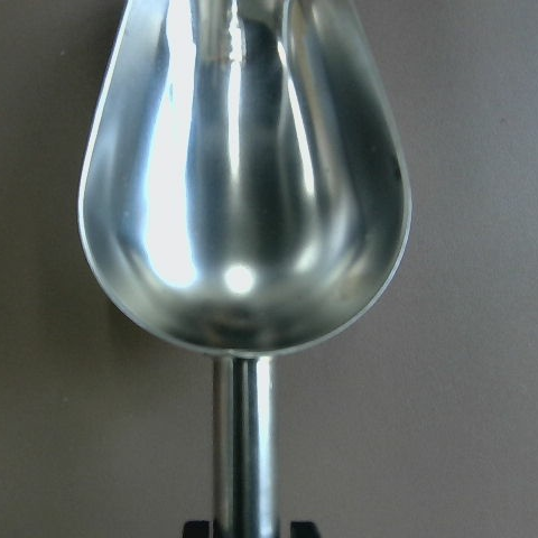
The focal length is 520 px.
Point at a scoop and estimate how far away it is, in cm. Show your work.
Position in the image: (244, 191)
Opposite edges: (92, 269), (395, 269)
Size in pixels = 395 − 92 = 303 px
Actual size ≈ 8.8 cm
Distance = focal length × actual size ÷ size in pixels = 520 × 8.8 ÷ 303 = 15.1 cm
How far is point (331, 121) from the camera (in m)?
0.158
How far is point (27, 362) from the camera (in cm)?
20.5
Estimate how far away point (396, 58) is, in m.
0.202
